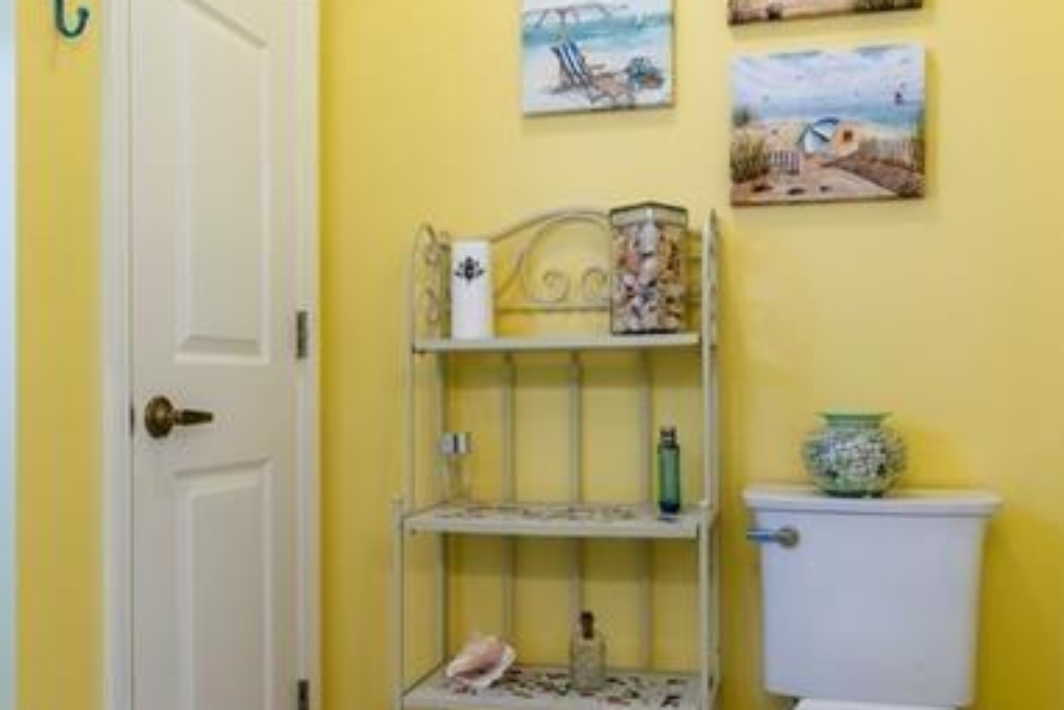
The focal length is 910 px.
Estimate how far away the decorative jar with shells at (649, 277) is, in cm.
162.2
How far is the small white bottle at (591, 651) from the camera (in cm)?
167.2
